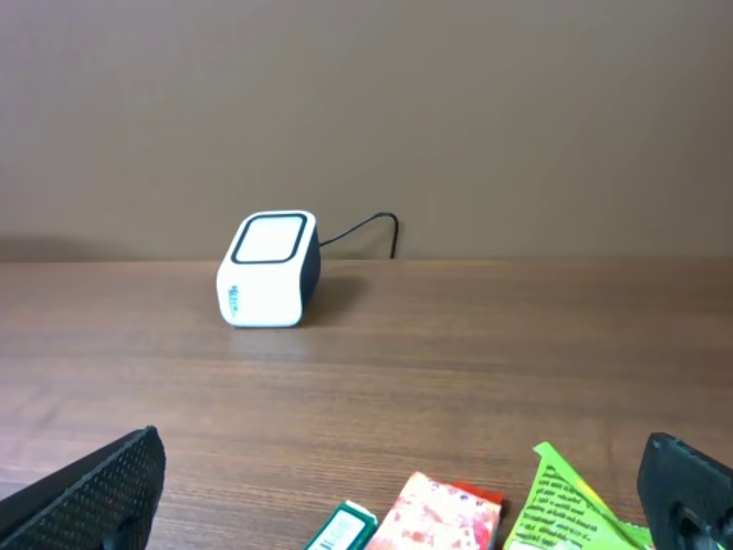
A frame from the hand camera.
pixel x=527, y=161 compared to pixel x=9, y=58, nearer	pixel x=527, y=161
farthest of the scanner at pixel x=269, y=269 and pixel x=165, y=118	pixel x=165, y=118
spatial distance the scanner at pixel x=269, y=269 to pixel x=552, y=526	14 inches
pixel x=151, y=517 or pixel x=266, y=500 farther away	pixel x=266, y=500
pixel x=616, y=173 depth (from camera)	21 inches
